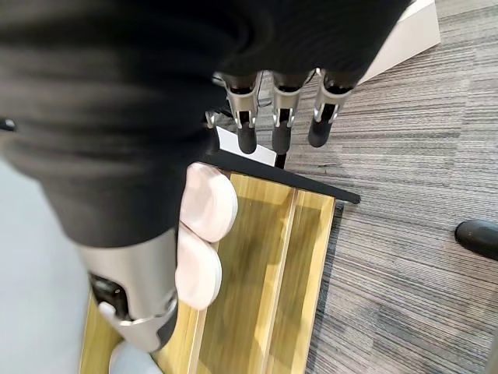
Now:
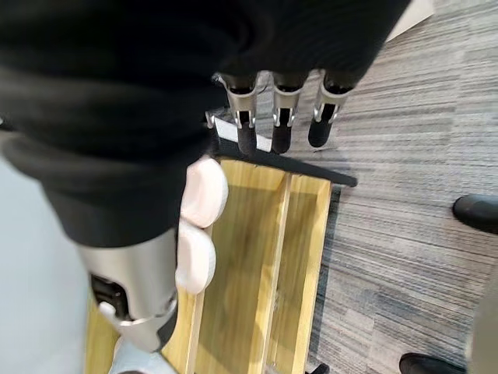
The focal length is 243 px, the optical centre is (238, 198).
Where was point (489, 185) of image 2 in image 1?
[492, 212]
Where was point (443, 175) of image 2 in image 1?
[446, 199]
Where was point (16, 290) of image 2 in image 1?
[19, 293]
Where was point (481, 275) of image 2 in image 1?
[482, 300]
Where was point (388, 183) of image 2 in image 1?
[391, 203]
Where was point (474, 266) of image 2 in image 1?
[475, 291]
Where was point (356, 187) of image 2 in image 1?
[359, 204]
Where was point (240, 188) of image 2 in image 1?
[244, 200]
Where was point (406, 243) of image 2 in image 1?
[408, 264]
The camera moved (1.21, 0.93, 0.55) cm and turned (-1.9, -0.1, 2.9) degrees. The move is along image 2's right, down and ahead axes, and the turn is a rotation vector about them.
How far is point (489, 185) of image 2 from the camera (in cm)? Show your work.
Match in image 1: (492, 212)
Lens distortion: small
Without the rotation = (492, 212) rotated by (1.9, 0.1, -2.9) degrees = (493, 191)
Disparity in y = 191 - 185 = 6 px, too small to triangulate
Estimated depth: about 45.6 cm
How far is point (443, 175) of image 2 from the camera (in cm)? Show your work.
Match in image 1: (446, 199)
Lens distortion: small
Without the rotation = (446, 199) rotated by (1.9, 0.1, -2.9) degrees = (447, 180)
Disparity in y = 180 - 175 = 5 px, too small to triangulate
Estimated depth: about 50.4 cm
